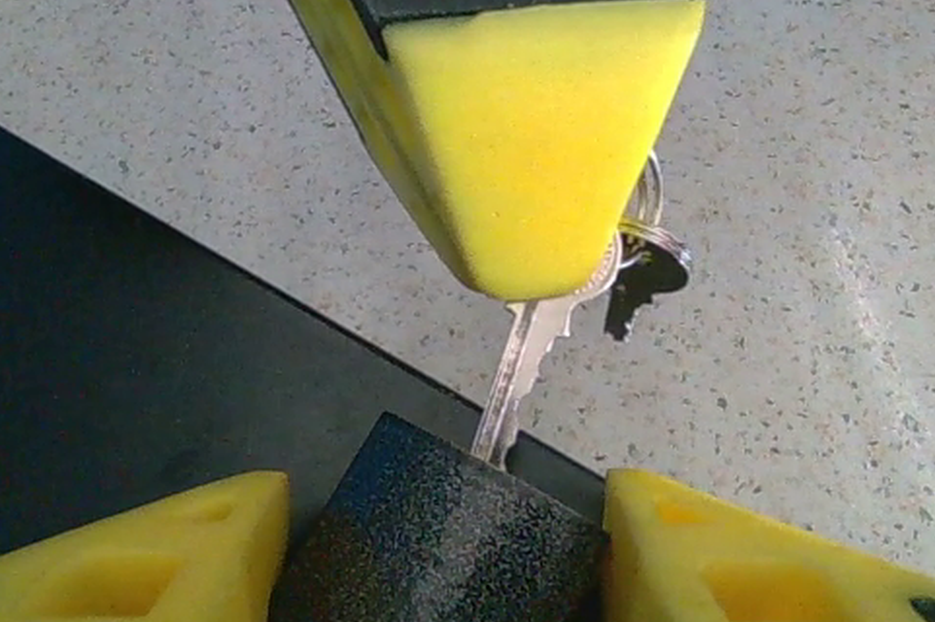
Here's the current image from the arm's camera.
Getting the TCP in line with the key @ (518, 370) takes 10 mm right and 14 mm up.
From the fingertips, the distance to the black padlock @ (434, 578) comes to 12 mm.
Moving straight along its axis, the tool tip reaches the level of the key @ (518, 370) after 12 mm.
